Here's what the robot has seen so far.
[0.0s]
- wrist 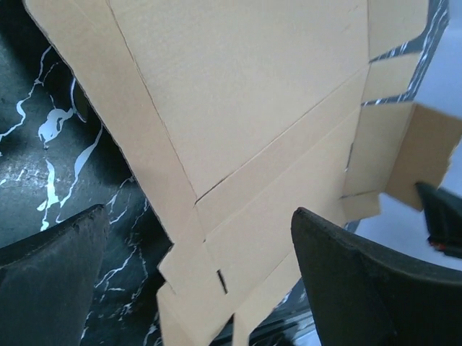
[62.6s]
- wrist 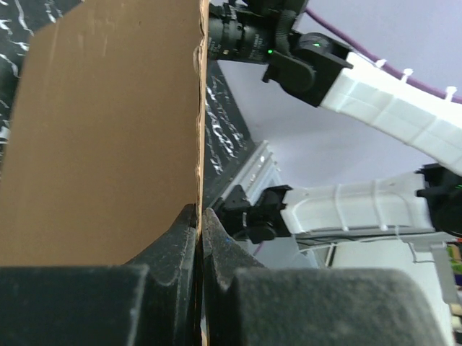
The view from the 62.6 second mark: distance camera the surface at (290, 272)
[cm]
3.4 centimeters
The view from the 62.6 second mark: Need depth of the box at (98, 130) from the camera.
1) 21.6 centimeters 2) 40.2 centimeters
1
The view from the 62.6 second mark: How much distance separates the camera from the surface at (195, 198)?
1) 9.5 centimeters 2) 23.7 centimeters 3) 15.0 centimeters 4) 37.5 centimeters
3
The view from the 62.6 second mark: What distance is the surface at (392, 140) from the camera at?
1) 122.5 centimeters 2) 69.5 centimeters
2
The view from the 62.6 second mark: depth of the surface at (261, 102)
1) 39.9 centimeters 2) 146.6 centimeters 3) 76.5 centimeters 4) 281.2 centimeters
3
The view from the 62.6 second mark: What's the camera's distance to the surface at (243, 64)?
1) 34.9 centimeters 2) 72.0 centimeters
2
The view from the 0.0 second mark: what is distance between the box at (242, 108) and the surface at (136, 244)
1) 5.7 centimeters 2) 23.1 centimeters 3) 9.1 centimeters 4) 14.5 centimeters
4
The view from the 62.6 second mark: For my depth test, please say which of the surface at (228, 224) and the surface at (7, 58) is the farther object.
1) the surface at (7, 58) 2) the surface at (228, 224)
2
